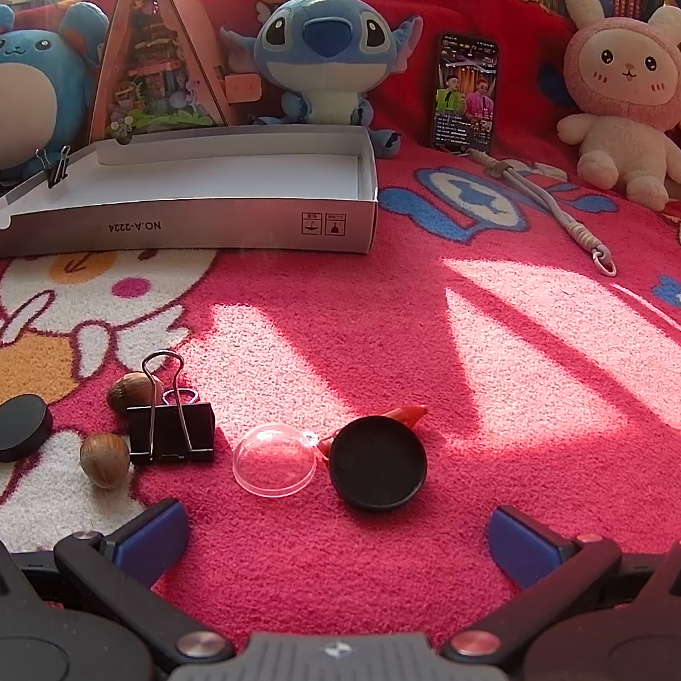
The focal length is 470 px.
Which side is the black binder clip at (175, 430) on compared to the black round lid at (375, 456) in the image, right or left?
Left.
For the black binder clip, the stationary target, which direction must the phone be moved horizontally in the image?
Left.
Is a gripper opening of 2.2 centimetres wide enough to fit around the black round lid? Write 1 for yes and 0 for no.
0
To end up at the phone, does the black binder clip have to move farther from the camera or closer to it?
Farther.
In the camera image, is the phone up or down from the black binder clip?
Up.
